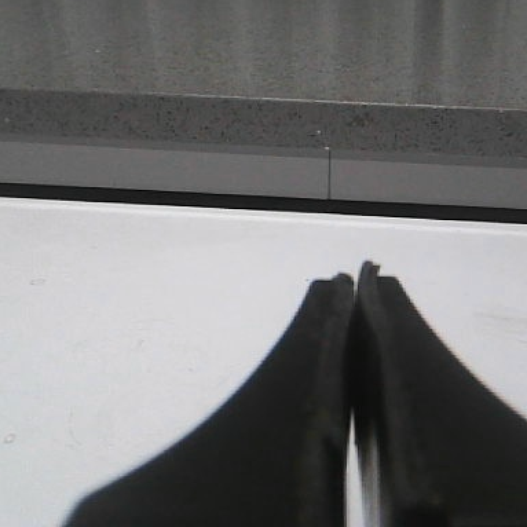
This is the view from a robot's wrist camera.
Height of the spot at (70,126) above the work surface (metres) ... 0.067
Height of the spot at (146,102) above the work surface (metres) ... 0.090
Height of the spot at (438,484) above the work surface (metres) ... 0.209
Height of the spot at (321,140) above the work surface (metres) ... 0.065
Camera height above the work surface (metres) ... 0.260
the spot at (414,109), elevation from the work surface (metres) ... 0.094
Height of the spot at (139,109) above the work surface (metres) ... 0.084
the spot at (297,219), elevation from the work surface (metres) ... 0.000
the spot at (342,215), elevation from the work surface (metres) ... 0.000
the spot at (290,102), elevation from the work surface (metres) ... 0.095
